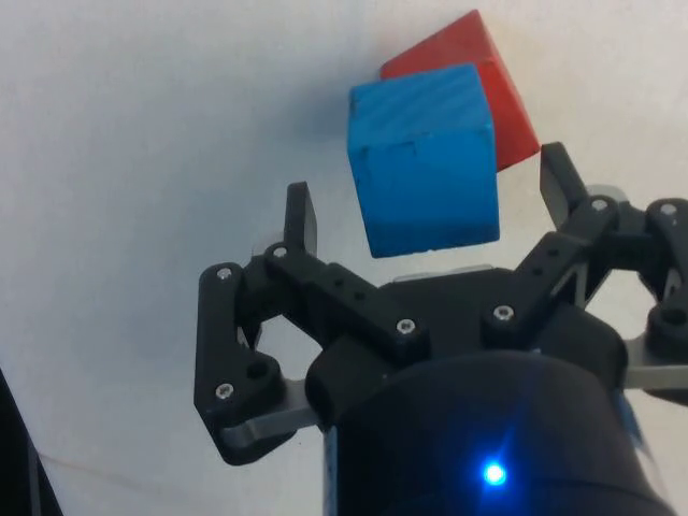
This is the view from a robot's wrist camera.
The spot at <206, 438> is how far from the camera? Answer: roughly 49.4 cm
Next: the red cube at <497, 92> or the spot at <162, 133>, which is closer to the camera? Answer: the red cube at <497, 92>
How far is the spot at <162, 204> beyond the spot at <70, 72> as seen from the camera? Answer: roughly 4.7 cm
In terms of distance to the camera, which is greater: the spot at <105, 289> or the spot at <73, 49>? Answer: the spot at <105, 289>
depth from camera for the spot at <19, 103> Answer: roughly 32.2 cm
